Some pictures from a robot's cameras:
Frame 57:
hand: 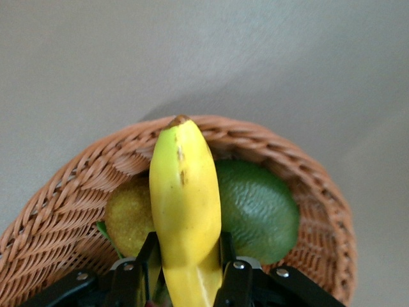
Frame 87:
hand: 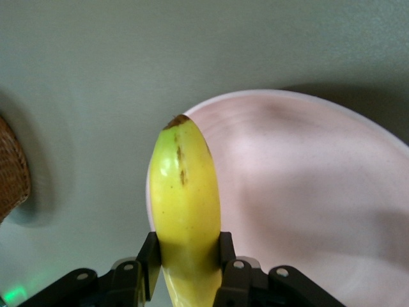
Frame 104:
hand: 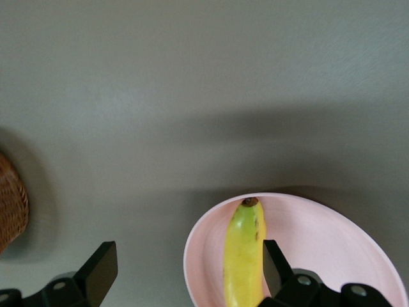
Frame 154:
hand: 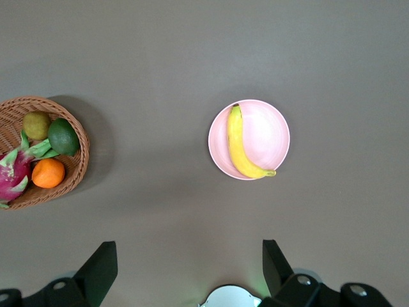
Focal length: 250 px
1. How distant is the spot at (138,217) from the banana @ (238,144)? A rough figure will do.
around 0.34 m
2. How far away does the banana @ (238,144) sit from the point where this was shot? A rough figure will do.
around 0.58 m
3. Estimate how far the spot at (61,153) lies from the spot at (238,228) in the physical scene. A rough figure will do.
around 0.48 m
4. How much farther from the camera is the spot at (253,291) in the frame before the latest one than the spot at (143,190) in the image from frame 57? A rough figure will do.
0.06 m
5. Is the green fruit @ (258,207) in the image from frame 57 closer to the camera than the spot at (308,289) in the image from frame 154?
no
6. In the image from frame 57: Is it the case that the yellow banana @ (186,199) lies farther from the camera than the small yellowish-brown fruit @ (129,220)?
no
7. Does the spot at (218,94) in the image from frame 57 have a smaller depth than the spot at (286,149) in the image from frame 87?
no
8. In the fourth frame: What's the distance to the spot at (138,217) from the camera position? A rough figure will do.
around 0.68 m
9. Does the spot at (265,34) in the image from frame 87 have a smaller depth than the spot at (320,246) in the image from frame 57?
yes
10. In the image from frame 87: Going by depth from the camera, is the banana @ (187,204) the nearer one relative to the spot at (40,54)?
yes
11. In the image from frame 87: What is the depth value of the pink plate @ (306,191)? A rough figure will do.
around 0.16 m
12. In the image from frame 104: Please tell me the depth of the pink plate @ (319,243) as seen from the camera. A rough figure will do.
around 0.23 m
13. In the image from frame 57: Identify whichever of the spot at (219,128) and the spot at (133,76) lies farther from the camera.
the spot at (133,76)
